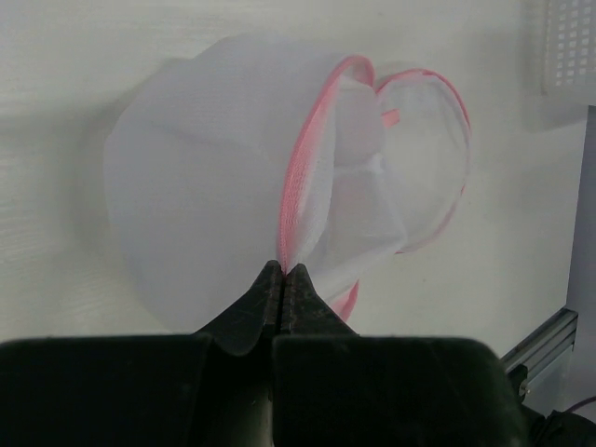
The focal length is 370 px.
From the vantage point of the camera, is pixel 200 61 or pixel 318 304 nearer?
pixel 318 304

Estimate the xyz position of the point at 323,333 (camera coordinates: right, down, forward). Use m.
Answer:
(0.005, 0.022, 0.077)

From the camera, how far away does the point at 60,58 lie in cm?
18.1

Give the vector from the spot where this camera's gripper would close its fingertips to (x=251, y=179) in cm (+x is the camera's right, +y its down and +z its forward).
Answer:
(-2.6, -4.8, 8.7)

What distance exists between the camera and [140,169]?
20.9 cm

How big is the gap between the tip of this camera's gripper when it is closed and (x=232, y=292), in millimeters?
107

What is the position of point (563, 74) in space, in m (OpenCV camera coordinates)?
(0.320, -0.187, 0.438)

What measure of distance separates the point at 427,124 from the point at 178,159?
0.792 ft

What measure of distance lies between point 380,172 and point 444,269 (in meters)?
0.17

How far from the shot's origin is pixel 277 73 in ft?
0.79

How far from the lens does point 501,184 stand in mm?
451

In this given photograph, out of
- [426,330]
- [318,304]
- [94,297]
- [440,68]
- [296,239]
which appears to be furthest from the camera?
[426,330]

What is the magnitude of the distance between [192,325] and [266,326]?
17.8 centimetres

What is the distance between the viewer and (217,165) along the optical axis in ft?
0.76

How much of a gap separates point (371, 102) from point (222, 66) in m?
0.12

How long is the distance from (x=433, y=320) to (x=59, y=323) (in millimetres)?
364

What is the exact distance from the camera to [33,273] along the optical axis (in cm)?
19.1

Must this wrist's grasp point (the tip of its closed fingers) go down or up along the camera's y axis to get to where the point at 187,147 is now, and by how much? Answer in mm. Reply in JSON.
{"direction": "up", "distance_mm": 66}

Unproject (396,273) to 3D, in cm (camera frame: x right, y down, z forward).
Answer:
(9.5, 4.4, 36.4)

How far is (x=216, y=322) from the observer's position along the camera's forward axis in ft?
0.28

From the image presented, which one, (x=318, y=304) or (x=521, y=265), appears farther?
(x=521, y=265)

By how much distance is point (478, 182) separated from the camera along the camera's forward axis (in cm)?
41.9

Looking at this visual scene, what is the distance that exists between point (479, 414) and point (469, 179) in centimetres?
42.3

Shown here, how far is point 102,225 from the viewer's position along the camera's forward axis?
206 mm

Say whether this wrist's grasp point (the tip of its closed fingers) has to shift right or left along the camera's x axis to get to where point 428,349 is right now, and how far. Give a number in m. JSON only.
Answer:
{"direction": "right", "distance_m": 0.018}

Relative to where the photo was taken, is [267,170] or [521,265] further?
[521,265]

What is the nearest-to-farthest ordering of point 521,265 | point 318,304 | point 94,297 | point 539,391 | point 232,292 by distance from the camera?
1. point 318,304
2. point 94,297
3. point 232,292
4. point 521,265
5. point 539,391
